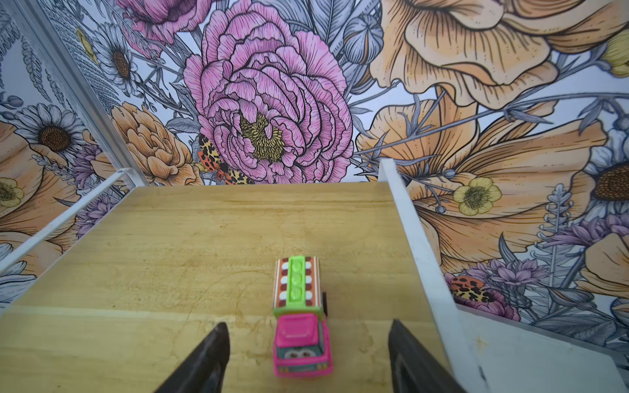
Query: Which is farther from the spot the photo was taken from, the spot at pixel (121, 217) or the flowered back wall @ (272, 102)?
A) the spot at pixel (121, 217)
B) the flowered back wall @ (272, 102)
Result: B
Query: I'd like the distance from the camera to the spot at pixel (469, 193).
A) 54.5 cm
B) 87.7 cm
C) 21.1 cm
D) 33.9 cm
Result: D
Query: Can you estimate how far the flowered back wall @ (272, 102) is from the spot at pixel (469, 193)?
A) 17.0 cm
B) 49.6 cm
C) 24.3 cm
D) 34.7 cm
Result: D
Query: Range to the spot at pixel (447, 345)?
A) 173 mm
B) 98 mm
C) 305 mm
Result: B
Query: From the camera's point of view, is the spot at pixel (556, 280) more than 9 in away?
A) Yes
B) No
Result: A
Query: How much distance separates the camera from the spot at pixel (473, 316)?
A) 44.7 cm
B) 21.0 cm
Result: A
